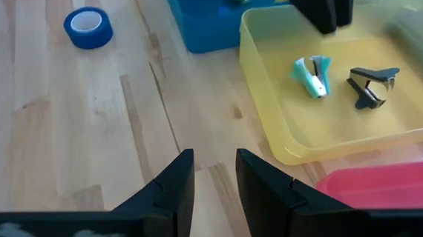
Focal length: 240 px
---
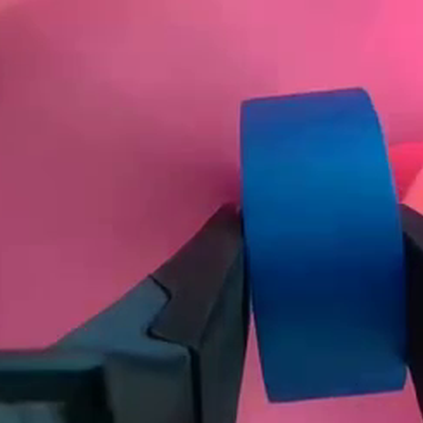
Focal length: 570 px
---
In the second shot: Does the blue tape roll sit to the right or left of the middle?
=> Right.
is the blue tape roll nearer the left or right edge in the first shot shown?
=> Left.
